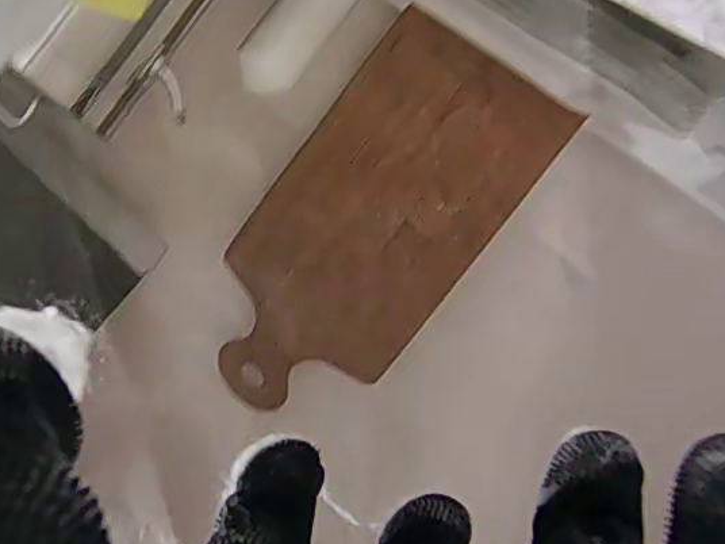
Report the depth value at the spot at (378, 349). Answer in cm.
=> 53.4 cm
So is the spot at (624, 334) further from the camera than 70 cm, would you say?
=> nope
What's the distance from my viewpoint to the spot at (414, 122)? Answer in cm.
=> 54.4 cm
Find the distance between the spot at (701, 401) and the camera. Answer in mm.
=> 472 mm
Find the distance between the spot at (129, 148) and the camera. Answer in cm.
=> 62.6 cm
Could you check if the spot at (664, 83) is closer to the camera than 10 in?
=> nope
